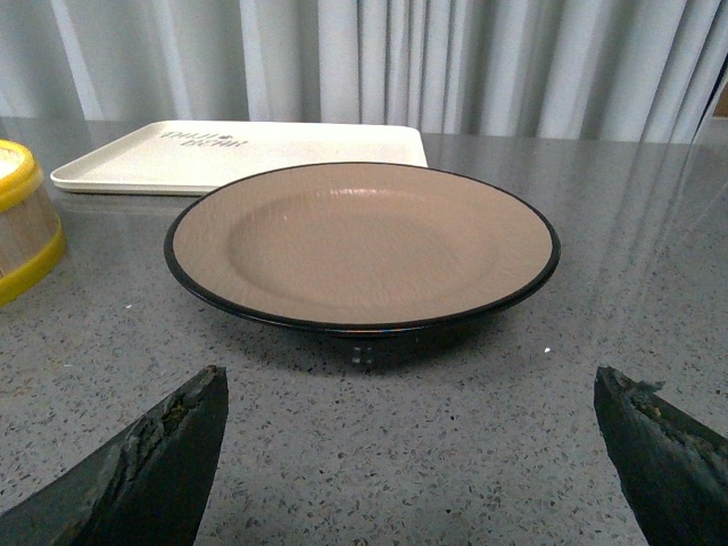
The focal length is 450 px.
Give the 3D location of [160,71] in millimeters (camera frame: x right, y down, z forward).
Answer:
(-318, -325, 703)

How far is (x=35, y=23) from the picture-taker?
67.2 centimetres

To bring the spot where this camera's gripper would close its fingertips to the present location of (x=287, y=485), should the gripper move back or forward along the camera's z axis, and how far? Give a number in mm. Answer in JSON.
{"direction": "forward", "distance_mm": 73}

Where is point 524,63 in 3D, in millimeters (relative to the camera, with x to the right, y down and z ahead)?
(224, -301, 627)

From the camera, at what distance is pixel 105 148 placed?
20.83 inches

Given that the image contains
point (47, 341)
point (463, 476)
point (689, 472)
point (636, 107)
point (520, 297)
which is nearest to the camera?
point (689, 472)

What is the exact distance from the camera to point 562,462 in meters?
0.18

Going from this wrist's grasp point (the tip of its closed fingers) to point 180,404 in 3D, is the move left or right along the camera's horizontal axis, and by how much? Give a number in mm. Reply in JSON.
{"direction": "left", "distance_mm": 42}

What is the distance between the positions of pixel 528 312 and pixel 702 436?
20.7 cm

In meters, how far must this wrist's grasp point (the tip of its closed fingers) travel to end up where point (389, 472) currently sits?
0.10

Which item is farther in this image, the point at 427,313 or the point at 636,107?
the point at 636,107

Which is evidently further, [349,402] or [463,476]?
[349,402]

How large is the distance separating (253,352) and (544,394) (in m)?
0.15

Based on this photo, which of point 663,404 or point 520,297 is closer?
point 663,404

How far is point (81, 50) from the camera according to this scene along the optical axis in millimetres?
668

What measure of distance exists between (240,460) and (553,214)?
0.35 meters

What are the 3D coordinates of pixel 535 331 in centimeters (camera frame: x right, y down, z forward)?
(9.9, 3.1, 26.1)

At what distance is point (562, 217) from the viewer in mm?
411

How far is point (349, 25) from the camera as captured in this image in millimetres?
626

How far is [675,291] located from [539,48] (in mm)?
469

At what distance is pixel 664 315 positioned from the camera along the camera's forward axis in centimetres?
27.8

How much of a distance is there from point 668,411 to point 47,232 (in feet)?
1.19

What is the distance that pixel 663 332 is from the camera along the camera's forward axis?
26.3 centimetres

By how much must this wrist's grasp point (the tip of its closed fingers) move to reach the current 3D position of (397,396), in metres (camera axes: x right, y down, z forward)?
(0.008, 0.033, 0.114)

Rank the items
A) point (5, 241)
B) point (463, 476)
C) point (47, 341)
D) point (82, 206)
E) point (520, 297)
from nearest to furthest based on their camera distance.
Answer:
1. point (463, 476)
2. point (520, 297)
3. point (47, 341)
4. point (5, 241)
5. point (82, 206)

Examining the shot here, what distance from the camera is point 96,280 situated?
11.88 inches

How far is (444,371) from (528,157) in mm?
447
